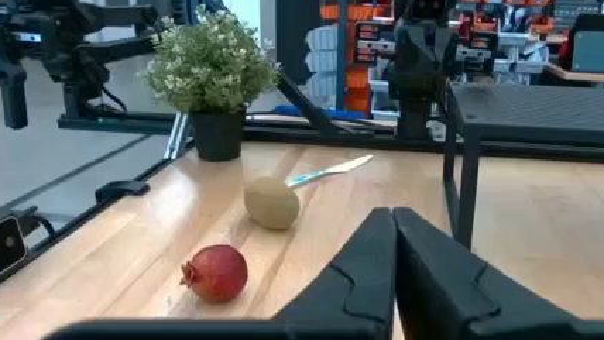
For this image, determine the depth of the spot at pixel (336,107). around 297.0cm
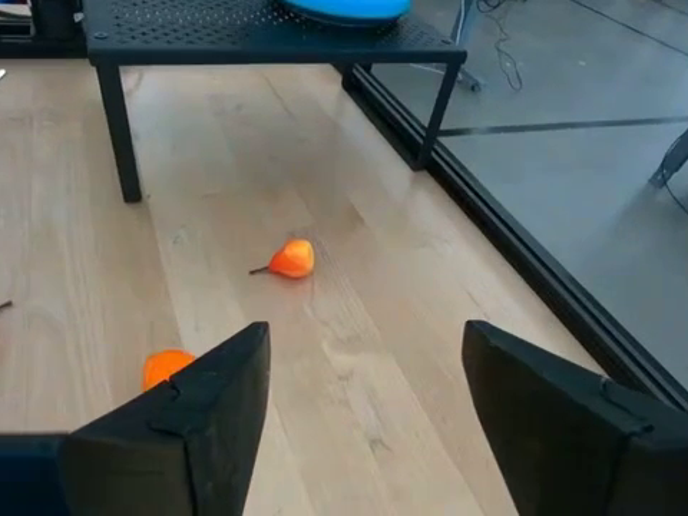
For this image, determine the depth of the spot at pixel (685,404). around 34.5cm
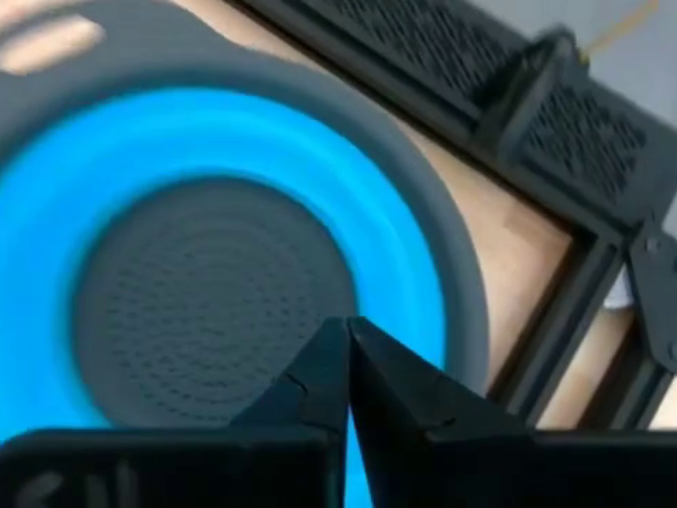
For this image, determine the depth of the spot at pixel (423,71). around 23.7cm
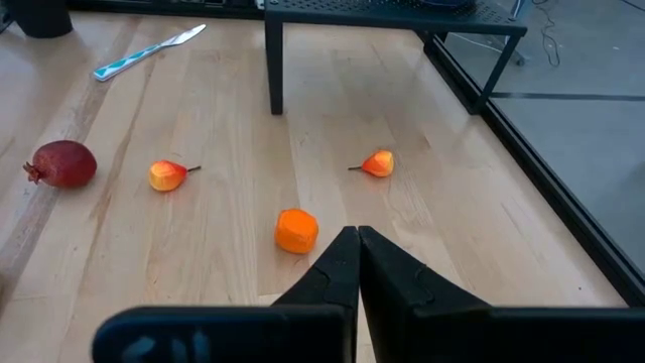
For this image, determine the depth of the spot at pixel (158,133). around 39.3cm
